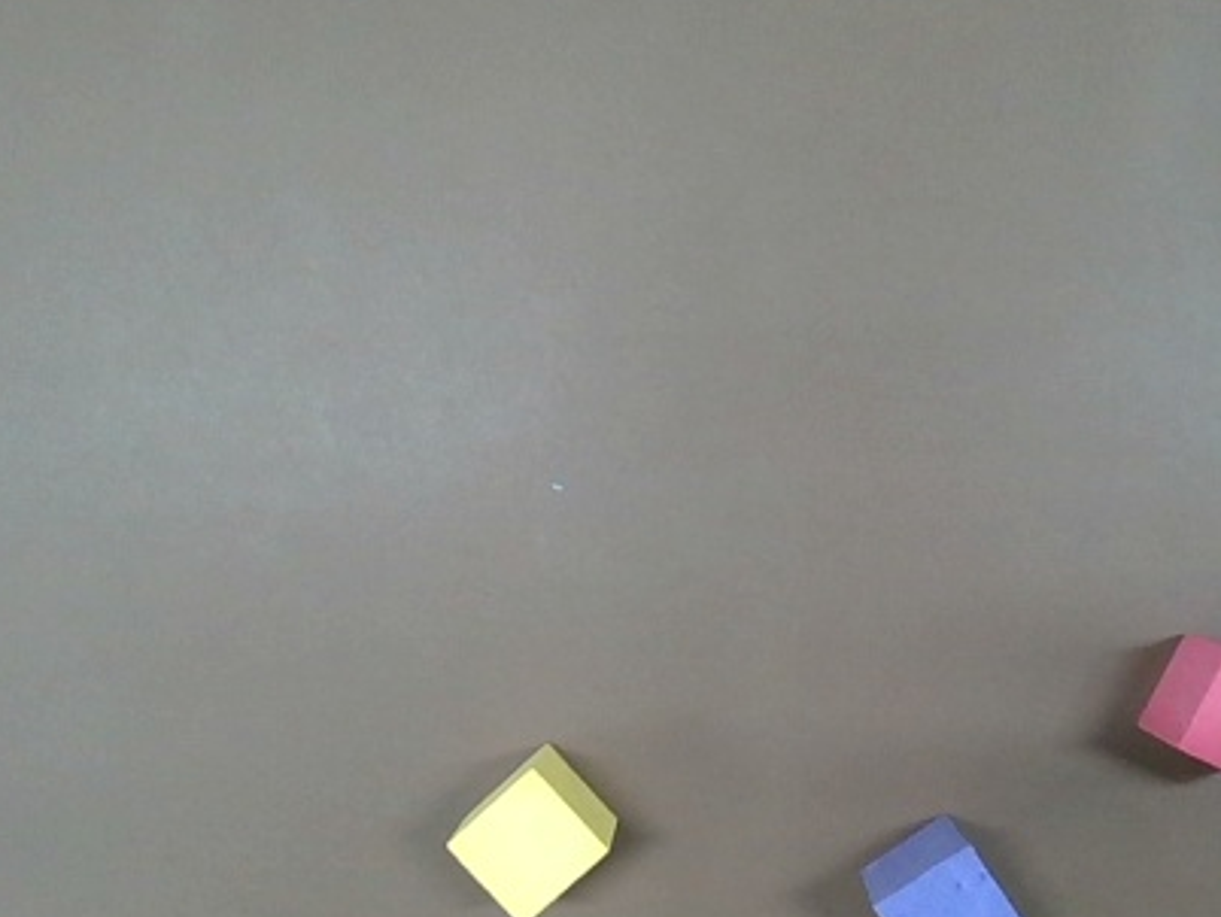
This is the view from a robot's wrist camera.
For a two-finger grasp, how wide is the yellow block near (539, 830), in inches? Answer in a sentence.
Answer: The breadth of the yellow block near (539, 830) is about 2.9 inches.
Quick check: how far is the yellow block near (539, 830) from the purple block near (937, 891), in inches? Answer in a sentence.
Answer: From the yellow block near (539, 830) to the purple block near (937, 891) it is 8.3 inches.
